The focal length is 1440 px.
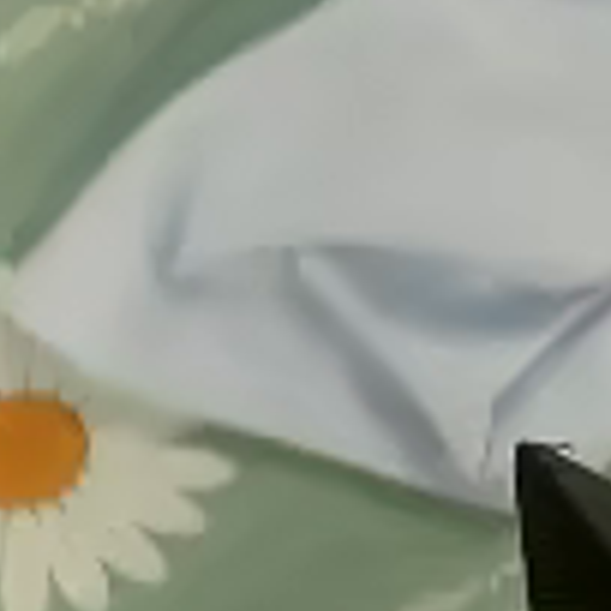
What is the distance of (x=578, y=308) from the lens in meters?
0.432

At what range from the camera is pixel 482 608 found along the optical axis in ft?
1.515

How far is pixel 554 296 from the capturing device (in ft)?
1.409

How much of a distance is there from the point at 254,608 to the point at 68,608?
57 millimetres

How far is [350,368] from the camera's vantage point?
42.2cm

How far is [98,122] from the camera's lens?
0.383m

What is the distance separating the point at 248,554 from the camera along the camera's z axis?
0.435 m

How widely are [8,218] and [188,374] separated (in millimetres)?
68

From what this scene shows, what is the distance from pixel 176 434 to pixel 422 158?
0.347ft

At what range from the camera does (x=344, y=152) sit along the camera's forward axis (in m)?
0.401

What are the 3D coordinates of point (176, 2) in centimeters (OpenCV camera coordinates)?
(-3.4, -8.0, 37.9)

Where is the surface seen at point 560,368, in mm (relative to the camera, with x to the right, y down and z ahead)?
(77, 19, 438)

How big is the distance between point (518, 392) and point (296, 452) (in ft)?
0.228

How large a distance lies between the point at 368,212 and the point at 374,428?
0.216 ft

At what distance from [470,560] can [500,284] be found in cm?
9.1

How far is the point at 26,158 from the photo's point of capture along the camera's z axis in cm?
38.2

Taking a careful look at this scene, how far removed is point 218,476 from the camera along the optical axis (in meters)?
0.423

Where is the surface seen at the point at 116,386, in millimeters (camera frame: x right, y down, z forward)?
(-53, 23, 407)
